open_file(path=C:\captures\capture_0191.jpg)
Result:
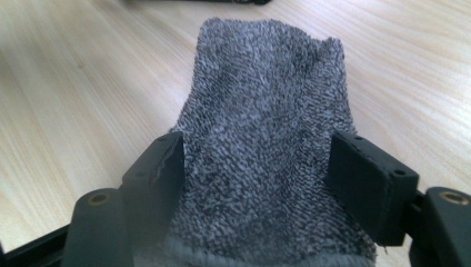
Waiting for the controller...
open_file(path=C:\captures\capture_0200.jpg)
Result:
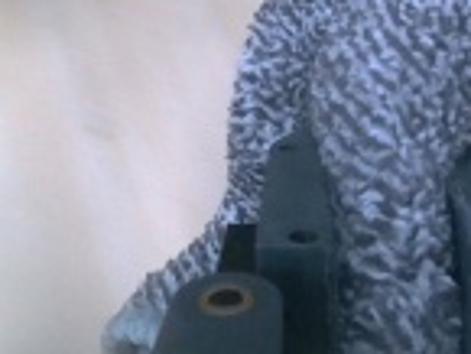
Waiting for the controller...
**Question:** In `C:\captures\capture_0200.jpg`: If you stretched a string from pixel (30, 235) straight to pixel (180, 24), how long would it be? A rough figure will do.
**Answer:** 69 millimetres

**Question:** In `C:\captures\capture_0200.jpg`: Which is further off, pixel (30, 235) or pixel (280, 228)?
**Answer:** pixel (30, 235)

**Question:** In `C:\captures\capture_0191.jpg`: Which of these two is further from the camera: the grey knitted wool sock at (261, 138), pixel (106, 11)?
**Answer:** pixel (106, 11)

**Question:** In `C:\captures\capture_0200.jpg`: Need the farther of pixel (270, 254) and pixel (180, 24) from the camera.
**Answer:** pixel (180, 24)

